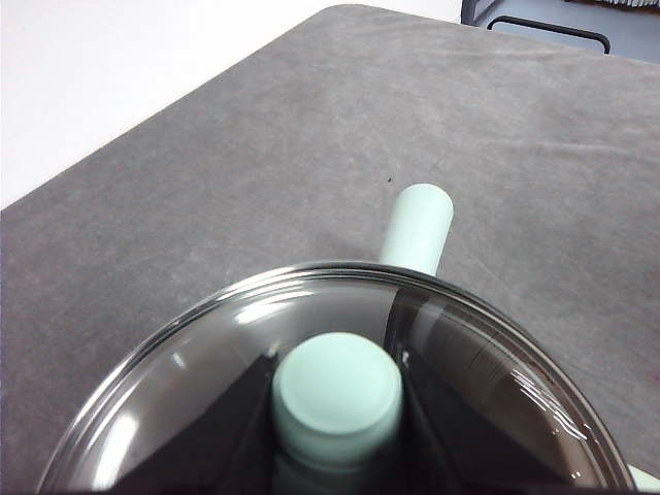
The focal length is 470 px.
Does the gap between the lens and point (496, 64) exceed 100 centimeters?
no

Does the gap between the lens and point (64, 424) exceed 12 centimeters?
yes

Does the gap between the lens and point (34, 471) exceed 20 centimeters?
yes

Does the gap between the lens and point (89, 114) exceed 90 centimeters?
no

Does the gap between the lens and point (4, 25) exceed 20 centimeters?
yes

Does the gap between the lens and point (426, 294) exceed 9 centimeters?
yes

